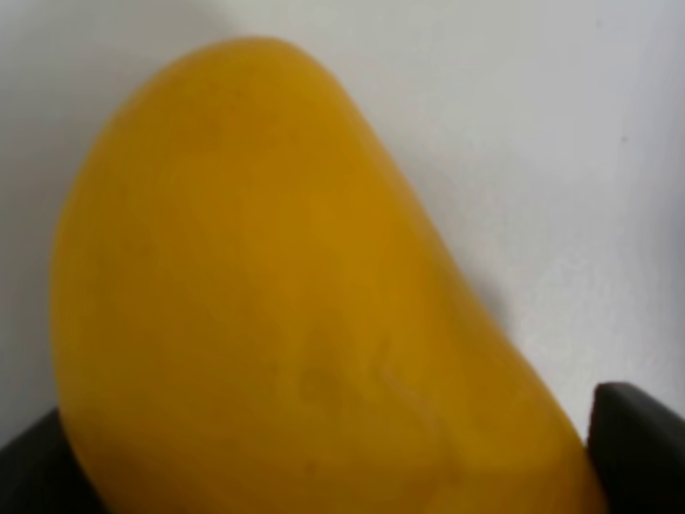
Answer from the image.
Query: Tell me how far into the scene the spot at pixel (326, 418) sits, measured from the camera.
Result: 79 millimeters.
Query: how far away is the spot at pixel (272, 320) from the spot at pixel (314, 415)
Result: 11 millimeters.
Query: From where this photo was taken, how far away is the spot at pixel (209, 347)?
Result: 78 millimeters.
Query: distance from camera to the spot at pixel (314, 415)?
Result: 79 millimeters.
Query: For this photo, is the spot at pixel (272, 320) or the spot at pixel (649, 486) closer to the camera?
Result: The spot at pixel (272, 320).
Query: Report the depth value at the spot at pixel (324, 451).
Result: 78 millimeters.
